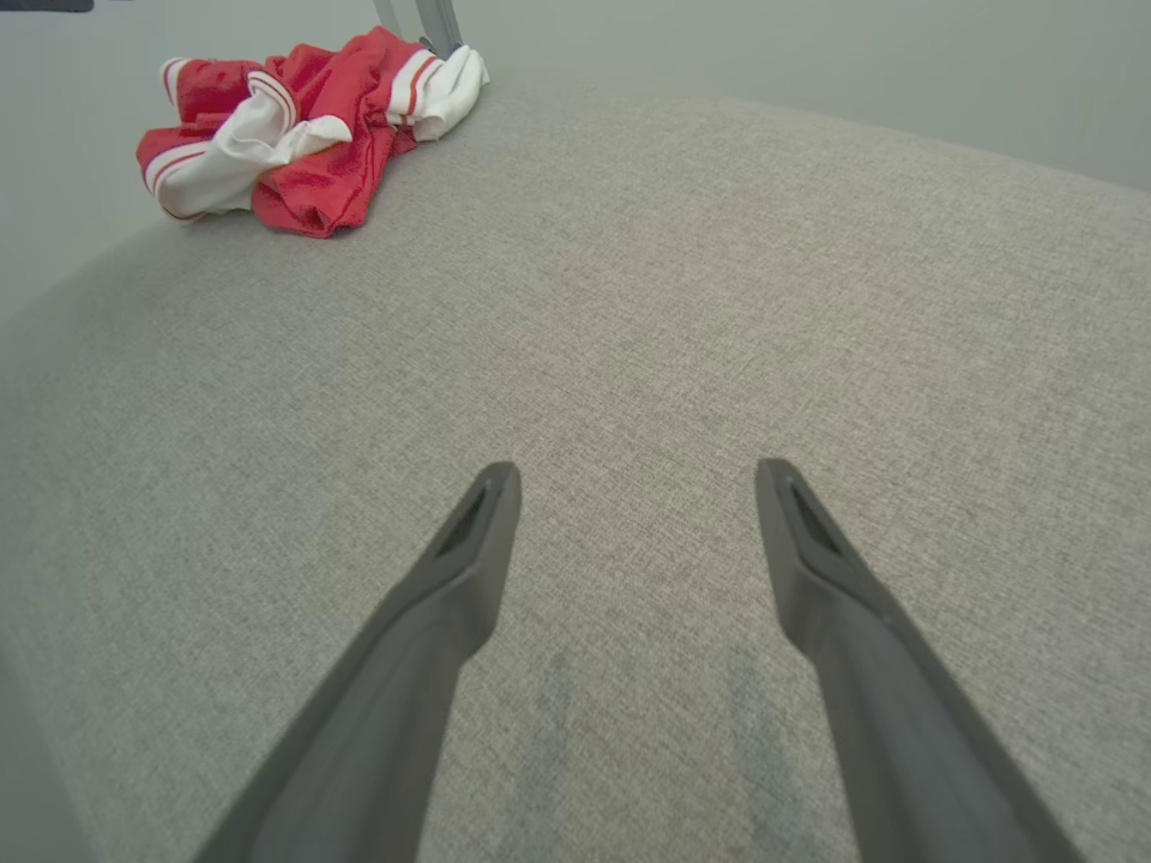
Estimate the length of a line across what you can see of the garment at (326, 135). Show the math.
Physical size ≈ 19.7 cm
Endpoints: (139, 165), (465, 114)
Size in the image = √((465 - 139)² + (165 - 114)²) = 330 px
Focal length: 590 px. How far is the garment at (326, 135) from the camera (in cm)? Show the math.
Depth = focal length · physical size / size in the image = 590 · 19.7 / 330 = 35.2 cm
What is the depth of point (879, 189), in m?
0.287
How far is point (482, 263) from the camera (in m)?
0.282
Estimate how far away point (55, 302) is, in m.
0.344
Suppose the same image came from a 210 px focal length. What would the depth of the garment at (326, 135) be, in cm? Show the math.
Depth = focal length · physical size / size in the image = 210 · 19.7 / 330 = 12.5 cm
